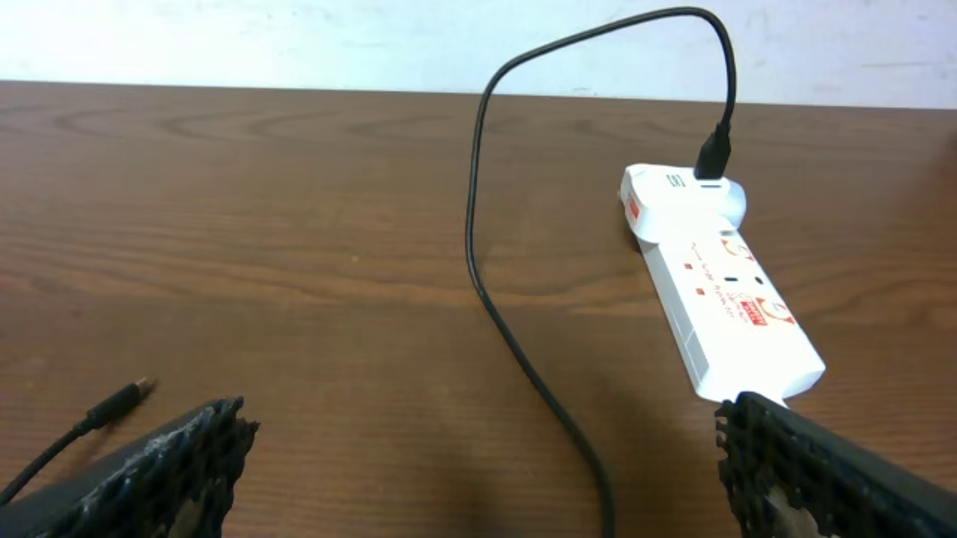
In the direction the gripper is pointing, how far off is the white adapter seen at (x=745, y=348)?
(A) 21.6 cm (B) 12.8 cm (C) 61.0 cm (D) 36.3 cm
(B)
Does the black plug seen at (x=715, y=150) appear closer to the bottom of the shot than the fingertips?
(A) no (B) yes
(A)
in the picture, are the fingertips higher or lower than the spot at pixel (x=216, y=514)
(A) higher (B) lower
(A)
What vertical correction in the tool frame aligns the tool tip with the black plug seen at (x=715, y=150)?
Up by 1.3 cm.
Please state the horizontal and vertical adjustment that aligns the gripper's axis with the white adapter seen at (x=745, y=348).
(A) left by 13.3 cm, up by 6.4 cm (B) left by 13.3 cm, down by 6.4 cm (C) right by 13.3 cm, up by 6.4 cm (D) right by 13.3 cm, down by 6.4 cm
(D)
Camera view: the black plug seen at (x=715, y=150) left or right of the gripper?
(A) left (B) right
(B)
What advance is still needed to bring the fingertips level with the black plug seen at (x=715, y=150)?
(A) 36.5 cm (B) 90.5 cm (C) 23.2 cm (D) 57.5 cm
(C)
